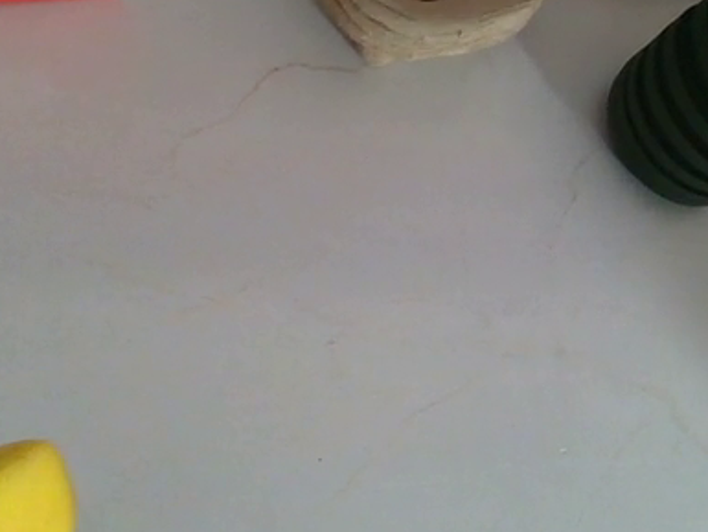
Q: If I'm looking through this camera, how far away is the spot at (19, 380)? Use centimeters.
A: 27.6 cm
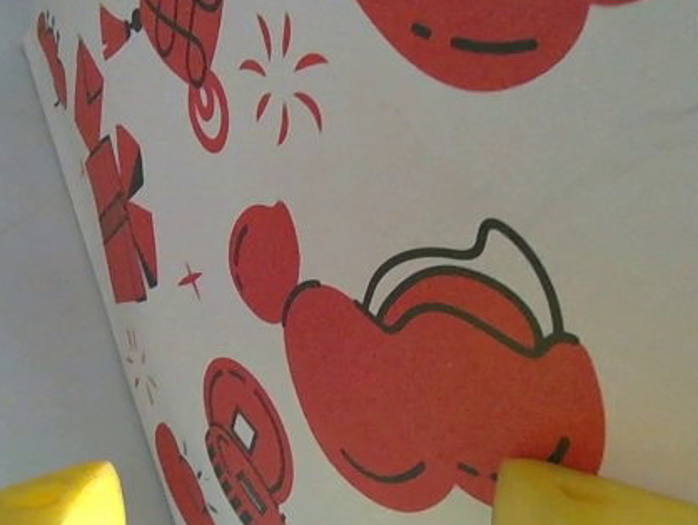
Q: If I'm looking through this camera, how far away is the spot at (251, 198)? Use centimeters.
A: 13.2 cm
